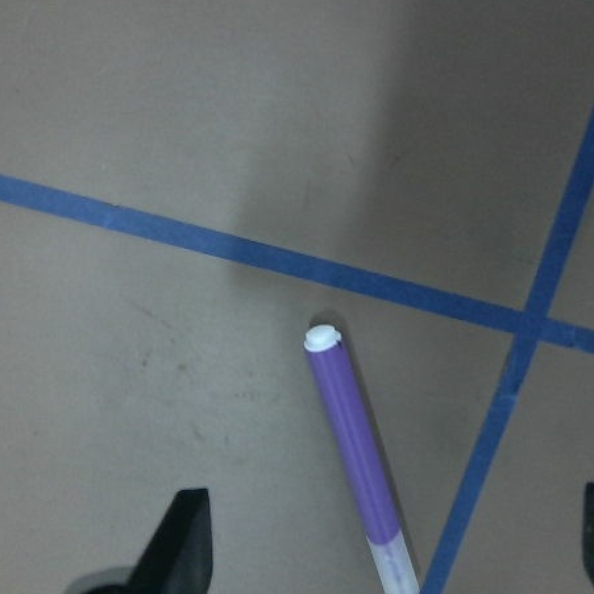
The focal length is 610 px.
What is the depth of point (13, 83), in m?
0.217
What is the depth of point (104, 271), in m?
0.237
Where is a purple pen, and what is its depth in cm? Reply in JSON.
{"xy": [358, 462], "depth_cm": 25.5}
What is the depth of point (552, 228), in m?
0.237
